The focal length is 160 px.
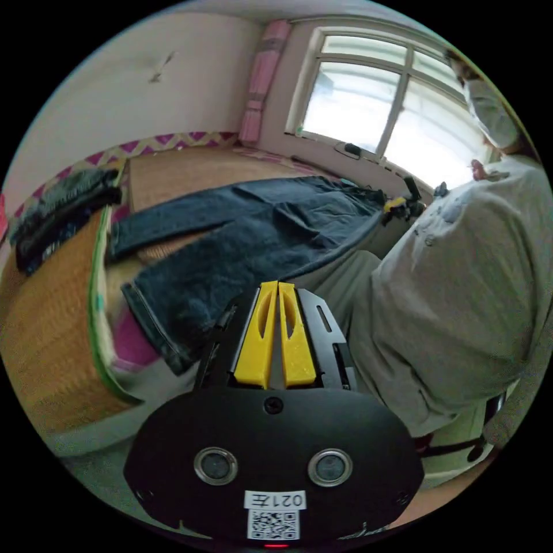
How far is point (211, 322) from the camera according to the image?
0.625ft

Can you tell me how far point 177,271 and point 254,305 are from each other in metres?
0.181

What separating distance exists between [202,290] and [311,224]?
337mm

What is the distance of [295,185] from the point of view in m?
0.632

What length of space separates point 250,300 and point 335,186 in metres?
0.900

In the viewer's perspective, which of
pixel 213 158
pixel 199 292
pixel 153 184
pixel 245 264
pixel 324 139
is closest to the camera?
pixel 199 292

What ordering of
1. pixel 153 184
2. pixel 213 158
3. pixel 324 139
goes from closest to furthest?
pixel 153 184, pixel 213 158, pixel 324 139

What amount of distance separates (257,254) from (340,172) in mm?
1593

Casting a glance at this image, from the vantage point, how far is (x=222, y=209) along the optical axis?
372 mm

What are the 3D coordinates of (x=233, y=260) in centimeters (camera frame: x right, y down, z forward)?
(-7.6, -3.5, 26.2)

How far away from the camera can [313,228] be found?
1.354 feet

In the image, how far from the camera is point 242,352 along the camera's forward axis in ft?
0.231

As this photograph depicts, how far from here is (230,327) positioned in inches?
3.22

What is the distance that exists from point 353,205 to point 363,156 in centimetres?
107.8

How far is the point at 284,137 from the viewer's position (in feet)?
4.814

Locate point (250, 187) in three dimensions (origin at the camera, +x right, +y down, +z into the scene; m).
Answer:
(-0.099, -0.328, 0.506)

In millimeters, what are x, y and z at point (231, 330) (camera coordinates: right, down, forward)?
(-25, 26, 80)

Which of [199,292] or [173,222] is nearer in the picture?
[199,292]

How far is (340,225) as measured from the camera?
0.473 m

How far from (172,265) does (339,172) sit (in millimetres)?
1711

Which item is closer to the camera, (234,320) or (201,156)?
(234,320)

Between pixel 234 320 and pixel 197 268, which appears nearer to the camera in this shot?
pixel 234 320

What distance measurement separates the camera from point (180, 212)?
1.072 feet
